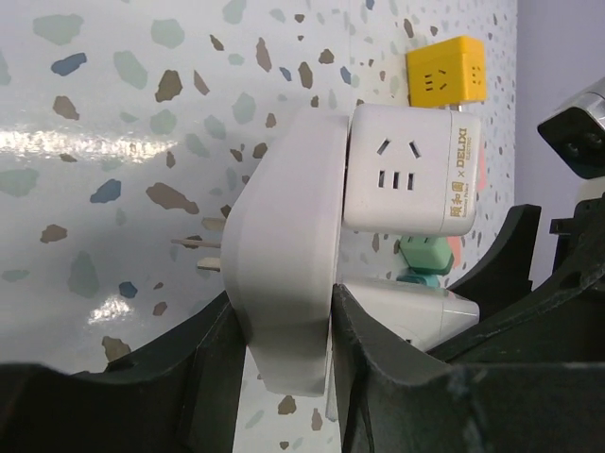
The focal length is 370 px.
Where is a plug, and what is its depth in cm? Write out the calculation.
Location: (412, 164)
Opposite edges: (407, 234), (417, 109)
Size in pixels = sqrt((417 - 407)^2 + (234 - 109)^2) = 125 px
Physical size: about 4.7 cm
Depth = focal length * physical size / size in pixels = 370 * 4.7 / 125 = 13.9 cm
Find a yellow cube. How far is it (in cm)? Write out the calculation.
Location: (446, 71)
Opposite edges: (407, 75), (484, 67)
Size in pixels = sqrt((484 - 407)^2 + (75 - 67)^2) = 77 px
Physical size: about 7.6 cm
Depth = focal length * physical size / size in pixels = 370 * 7.6 / 77 = 36.5 cm
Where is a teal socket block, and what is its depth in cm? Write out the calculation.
Location: (429, 255)
Opposite edges: (402, 255), (452, 256)
Size in pixels = sqrt((452 - 402)^2 + (256 - 255)^2) = 50 px
Physical size: about 4.9 cm
Depth = focal length * physical size / size in pixels = 370 * 4.9 / 50 = 36.3 cm
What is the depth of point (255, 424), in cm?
24.7
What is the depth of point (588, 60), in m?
0.620
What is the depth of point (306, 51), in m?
0.269
